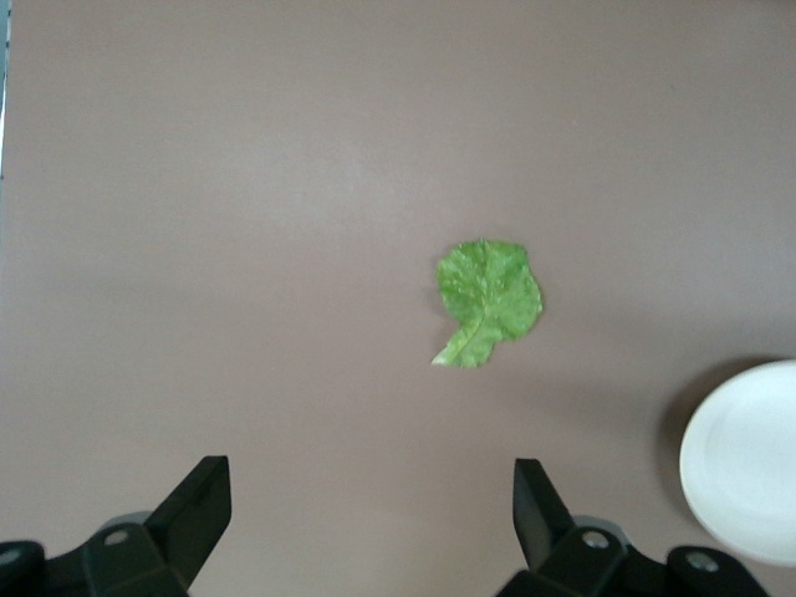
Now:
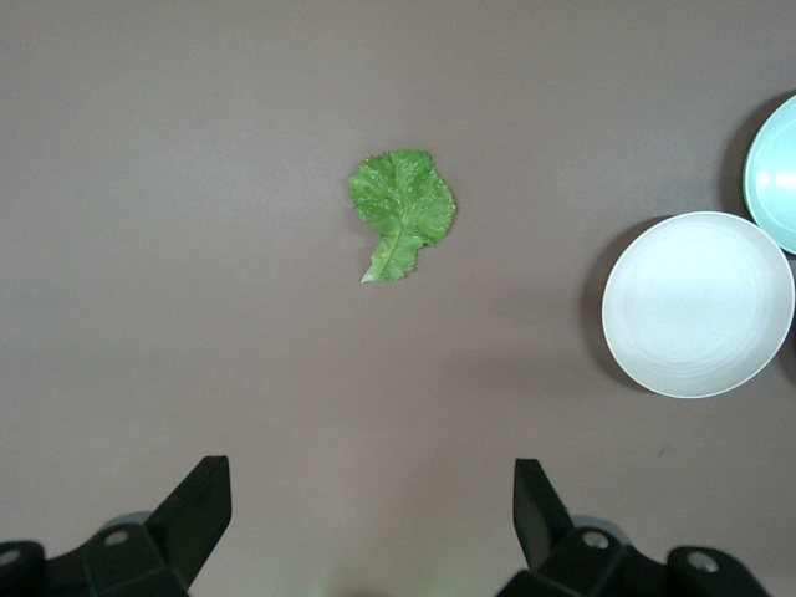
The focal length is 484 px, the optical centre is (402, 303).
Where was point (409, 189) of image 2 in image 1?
[498, 281]
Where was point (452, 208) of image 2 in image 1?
[538, 307]
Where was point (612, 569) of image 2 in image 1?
on the gripper
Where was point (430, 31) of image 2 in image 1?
[547, 126]
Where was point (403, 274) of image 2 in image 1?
[476, 363]
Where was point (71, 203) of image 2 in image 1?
[171, 237]
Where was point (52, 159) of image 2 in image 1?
[162, 195]
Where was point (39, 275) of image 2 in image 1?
[130, 298]
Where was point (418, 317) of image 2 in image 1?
[483, 408]
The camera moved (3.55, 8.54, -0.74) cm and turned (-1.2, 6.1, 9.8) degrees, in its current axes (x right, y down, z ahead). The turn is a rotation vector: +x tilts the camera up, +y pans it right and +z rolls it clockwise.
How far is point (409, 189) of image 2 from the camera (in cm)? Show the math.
Same point in image 1: (498, 281)
Lens distortion: small
Corrected for the turn = (498, 281) rotated by (1.2, -6.1, -9.8) degrees = (440, 260)
Shift in y = 260 - 189 = 71 px
Pixels from centre = 260 - 303 = -43 px
Depth = (focal length · move down - pixels from centre · move ahead) / shift = (484 · 8.54 - (-43) · (-0.74)) / 71 = (4133.36 - 31.82) / 71 = 4101.54 / 71 = 57.8 cm
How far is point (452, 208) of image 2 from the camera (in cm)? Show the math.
Same point in image 1: (538, 307)
Lens distortion: small
Corrected for the turn = (538, 307) rotated by (1.2, -6.1, -9.8) degrees = (482, 279)
Shift in y = 279 - 208 = 71 px
Pixels from centre = 279 - 303 = -24 px
Depth = (focal length · move down - pixels from centre · move ahead) / shift = (484 · 8.54 - (-24) · (-0.74)) / 71 = (4133.36 - 17.76) / 71 = 4115.6 / 71 = 58.0 cm
